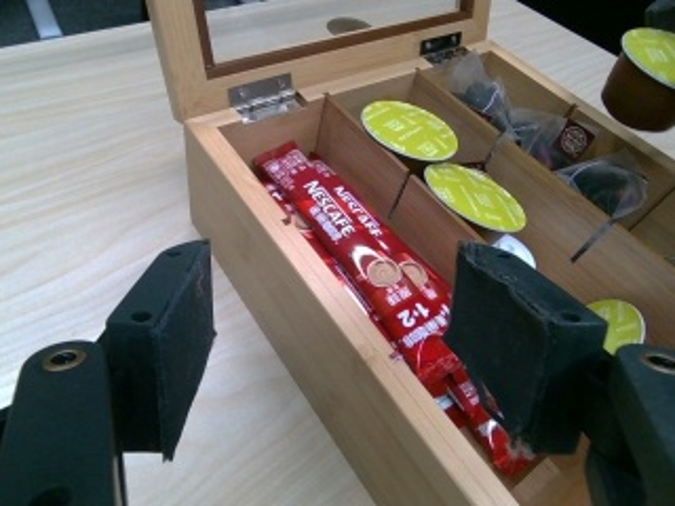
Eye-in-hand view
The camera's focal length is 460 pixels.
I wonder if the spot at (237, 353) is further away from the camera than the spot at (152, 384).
Yes.
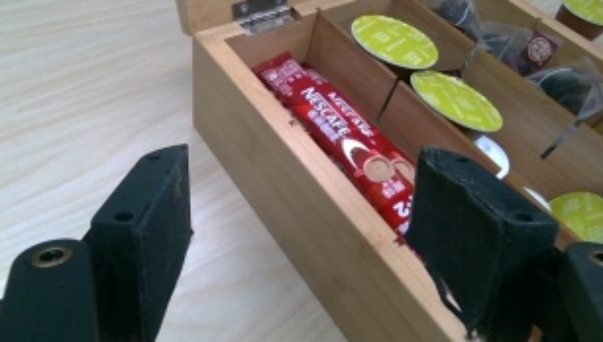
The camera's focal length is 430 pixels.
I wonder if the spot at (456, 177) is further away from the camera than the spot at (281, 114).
No.
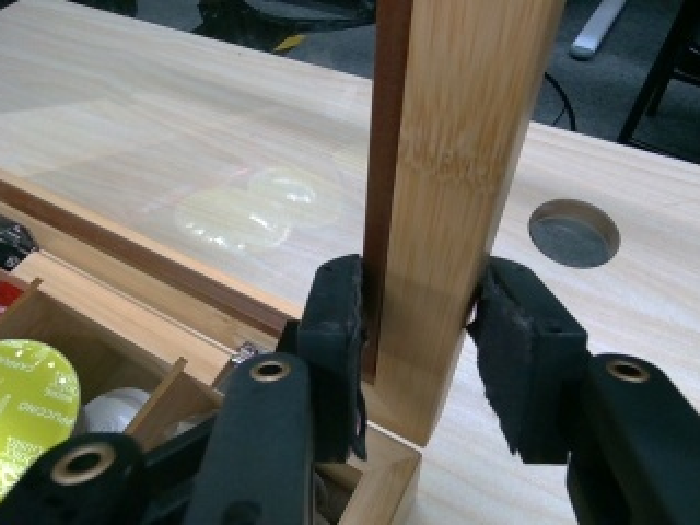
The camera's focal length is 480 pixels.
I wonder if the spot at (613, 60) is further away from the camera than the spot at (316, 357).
Yes.
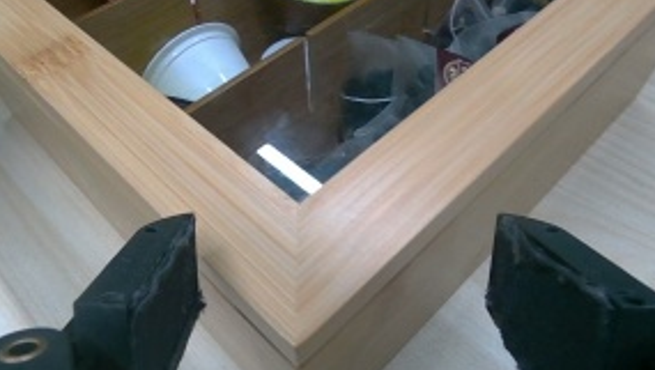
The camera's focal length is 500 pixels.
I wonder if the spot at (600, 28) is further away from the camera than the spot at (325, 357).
Yes.
